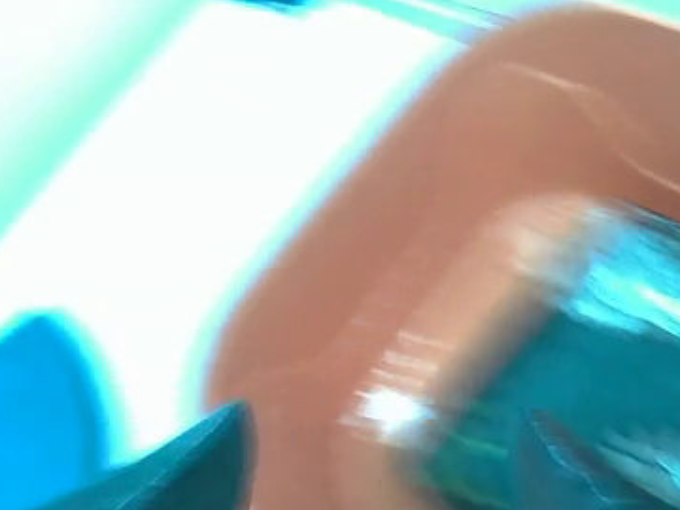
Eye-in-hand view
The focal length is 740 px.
The distance between the lens and the spot at [282, 146] is 0.61m.
Between the spot at [65, 371] and the spot at [2, 214], the one that lies farther from the camera is the spot at [2, 214].
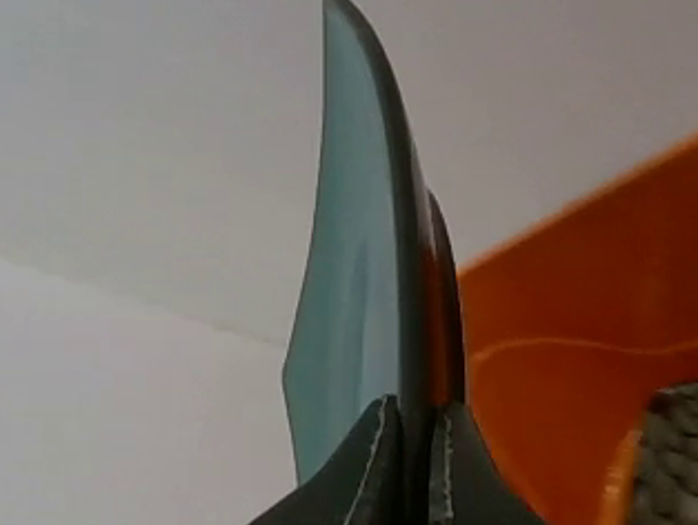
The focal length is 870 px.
The distance between the lens and the spot at [519, 141] is 0.48m.
Between the spot at [167, 410] and the spot at [596, 165], the one that lies farther from the camera is the spot at [167, 410].
